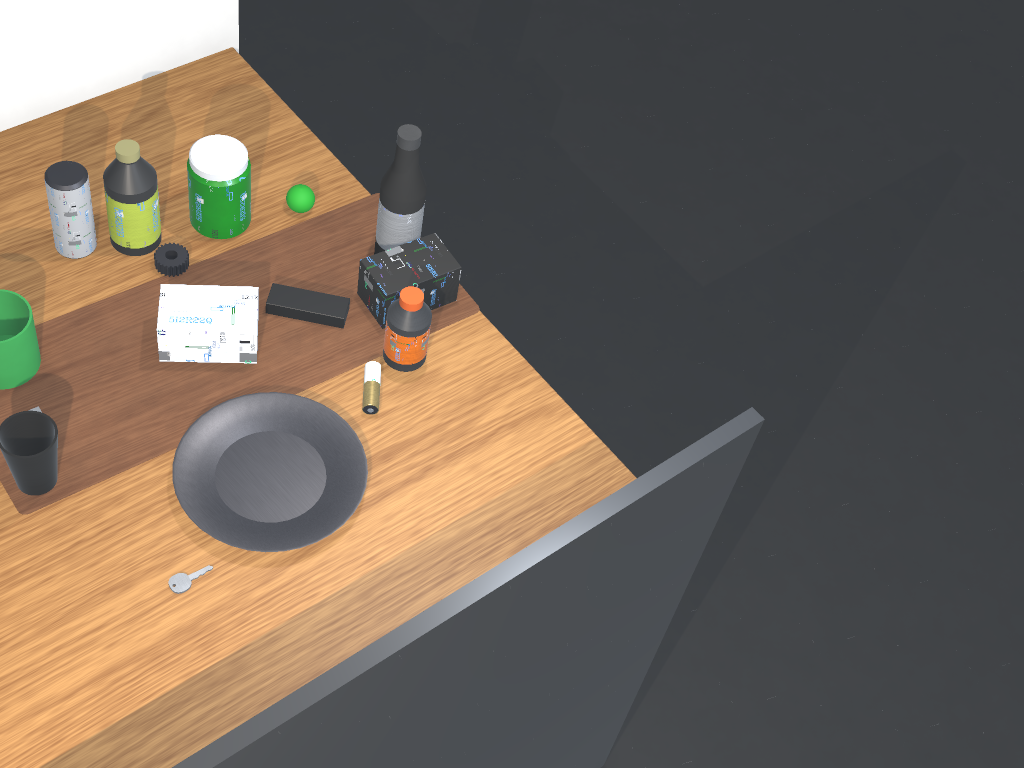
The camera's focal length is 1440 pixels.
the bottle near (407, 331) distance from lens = 1.80 m
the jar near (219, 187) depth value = 1.88 m
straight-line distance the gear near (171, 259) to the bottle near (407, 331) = 0.36 m
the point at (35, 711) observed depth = 1.52 m
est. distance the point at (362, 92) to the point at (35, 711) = 1.95 m
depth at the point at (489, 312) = 2.85 m
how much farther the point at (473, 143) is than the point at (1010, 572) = 0.50 m
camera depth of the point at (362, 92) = 3.19 m
